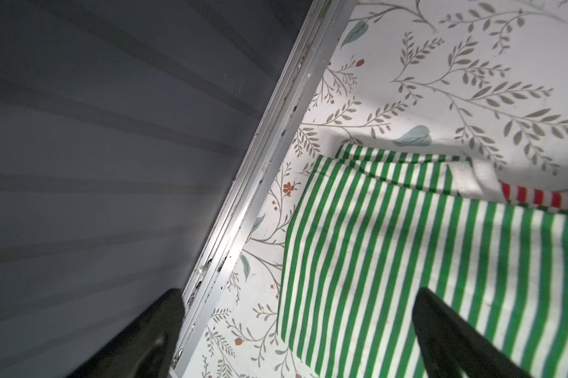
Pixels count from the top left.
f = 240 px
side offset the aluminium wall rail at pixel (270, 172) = left 3.0 cm
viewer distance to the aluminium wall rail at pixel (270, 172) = 28.2 cm
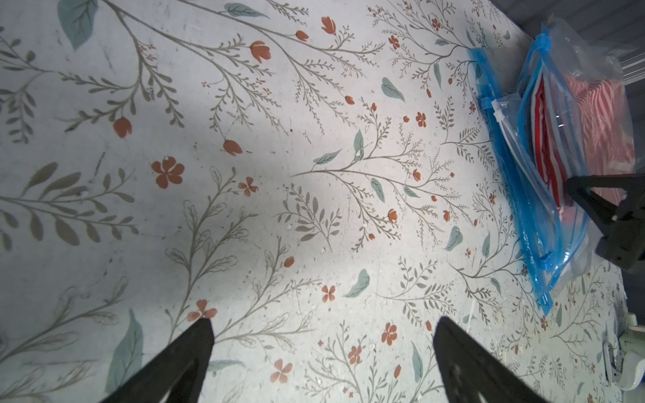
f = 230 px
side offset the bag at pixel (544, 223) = right 28.1 cm
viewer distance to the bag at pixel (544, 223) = 28.5 cm
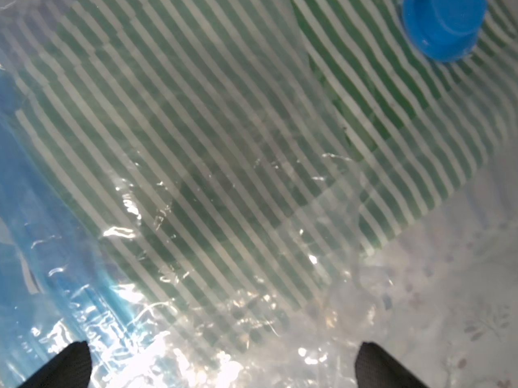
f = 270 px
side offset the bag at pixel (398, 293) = right 11.5 cm
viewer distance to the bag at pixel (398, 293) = 18.7 cm
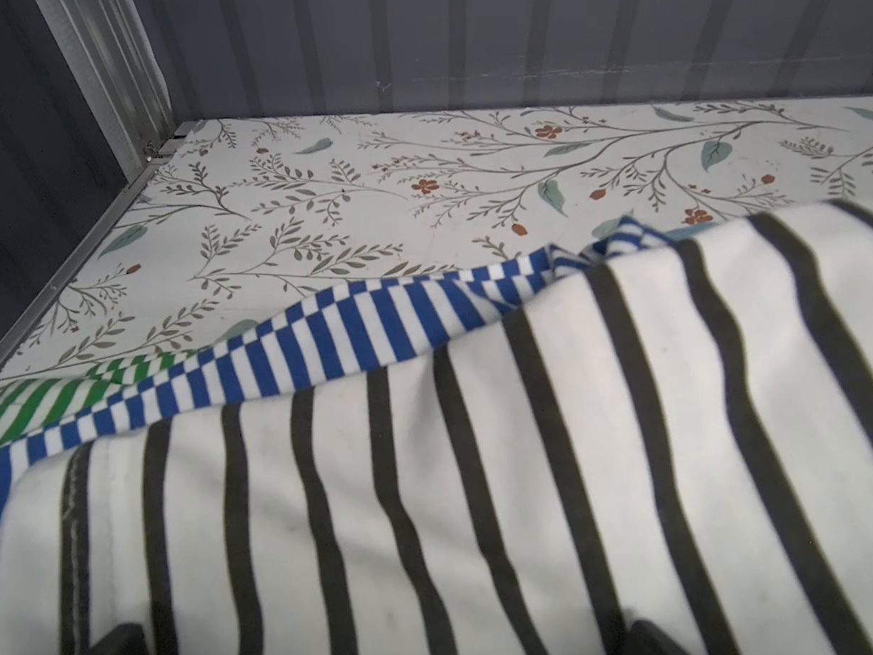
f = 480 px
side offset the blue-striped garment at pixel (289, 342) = left 2.4 cm
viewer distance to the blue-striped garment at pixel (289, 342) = 12.8 cm
